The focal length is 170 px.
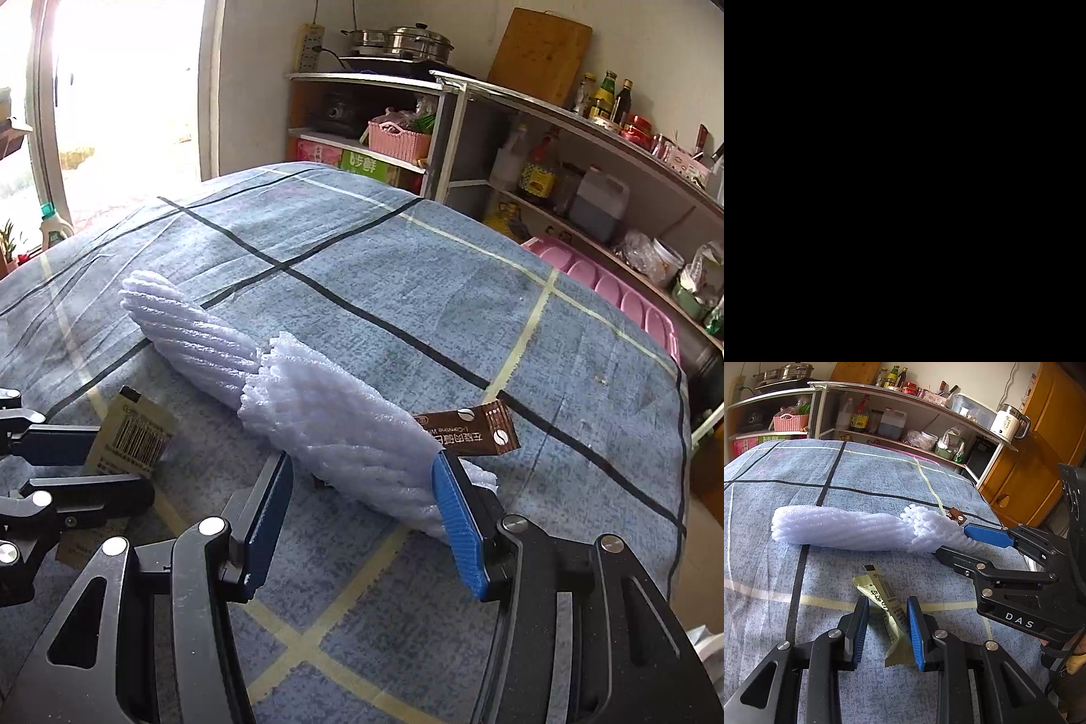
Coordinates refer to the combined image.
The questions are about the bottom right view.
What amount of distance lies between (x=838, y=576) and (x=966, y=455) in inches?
54.83

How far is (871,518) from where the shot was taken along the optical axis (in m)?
0.14

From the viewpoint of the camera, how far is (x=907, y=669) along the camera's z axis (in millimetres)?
95

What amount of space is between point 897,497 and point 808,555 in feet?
0.48

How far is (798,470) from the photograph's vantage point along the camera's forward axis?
21.0 centimetres

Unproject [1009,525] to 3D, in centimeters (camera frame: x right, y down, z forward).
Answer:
(96.1, -17.5, 134.6)

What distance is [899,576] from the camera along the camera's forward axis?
14.8cm

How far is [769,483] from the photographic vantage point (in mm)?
169

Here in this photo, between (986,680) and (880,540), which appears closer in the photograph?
(986,680)

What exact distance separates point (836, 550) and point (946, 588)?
0.355 feet

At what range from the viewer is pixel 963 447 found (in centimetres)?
105.6

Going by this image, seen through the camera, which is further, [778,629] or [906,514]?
[906,514]

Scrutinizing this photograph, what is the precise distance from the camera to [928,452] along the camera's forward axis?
1083 millimetres

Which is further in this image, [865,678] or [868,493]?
[868,493]

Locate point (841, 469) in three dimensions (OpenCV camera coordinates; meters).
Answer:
(-0.100, -0.121, 0.246)

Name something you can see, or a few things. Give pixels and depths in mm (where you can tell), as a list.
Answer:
- sleeve (929, 531): 158 mm
- yellow-green sachet wrapper (888, 601): 108 mm
- blue checked cloth (738, 557)

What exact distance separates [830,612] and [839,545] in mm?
54

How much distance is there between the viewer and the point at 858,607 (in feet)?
0.32
